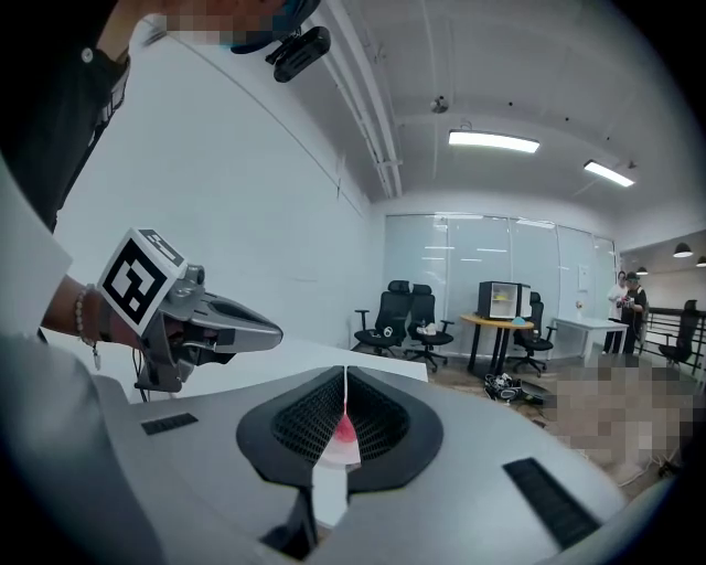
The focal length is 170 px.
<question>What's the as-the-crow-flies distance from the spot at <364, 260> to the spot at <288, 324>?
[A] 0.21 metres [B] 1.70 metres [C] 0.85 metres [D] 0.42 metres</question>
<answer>B</answer>
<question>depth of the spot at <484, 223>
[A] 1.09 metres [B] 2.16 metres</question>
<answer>B</answer>
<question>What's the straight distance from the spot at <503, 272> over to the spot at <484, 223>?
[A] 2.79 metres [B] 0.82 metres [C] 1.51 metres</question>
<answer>B</answer>
